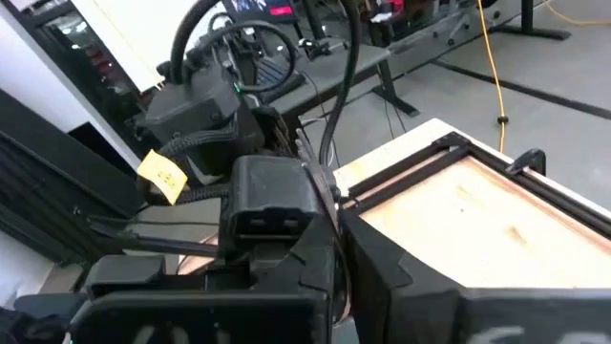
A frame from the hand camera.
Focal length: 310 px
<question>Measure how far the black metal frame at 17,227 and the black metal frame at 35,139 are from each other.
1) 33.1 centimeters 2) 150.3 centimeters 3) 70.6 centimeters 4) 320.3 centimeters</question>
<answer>3</answer>
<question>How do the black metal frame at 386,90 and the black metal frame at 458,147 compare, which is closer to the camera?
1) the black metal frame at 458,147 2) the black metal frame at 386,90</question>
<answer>1</answer>
